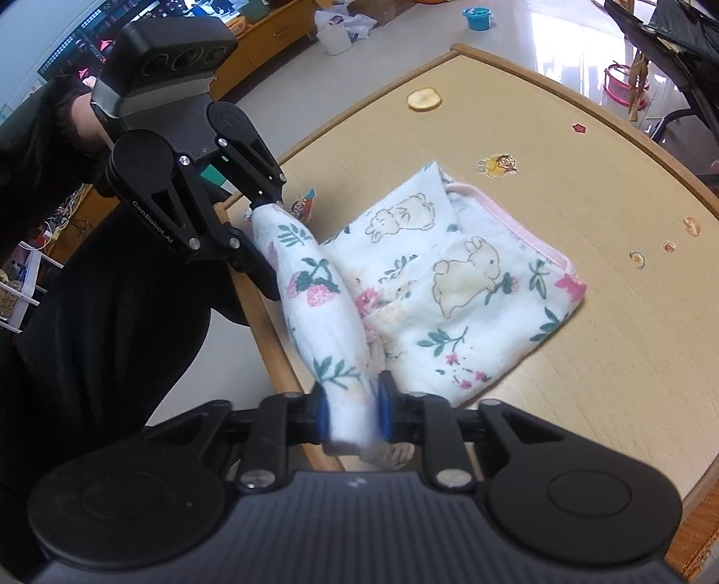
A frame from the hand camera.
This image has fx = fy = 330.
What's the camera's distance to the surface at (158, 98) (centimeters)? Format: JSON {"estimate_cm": 15.0}
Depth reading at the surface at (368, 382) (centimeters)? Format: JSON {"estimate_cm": 12.8}
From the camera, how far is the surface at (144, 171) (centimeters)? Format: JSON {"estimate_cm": 14.9}
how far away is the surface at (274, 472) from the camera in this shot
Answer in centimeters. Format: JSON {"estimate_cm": 5.7}
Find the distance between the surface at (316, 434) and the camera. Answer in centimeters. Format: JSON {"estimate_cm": 9.5}
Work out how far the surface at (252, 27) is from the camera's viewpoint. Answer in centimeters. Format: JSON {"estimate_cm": 129.6}
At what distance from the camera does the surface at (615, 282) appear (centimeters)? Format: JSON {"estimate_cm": 17.8}
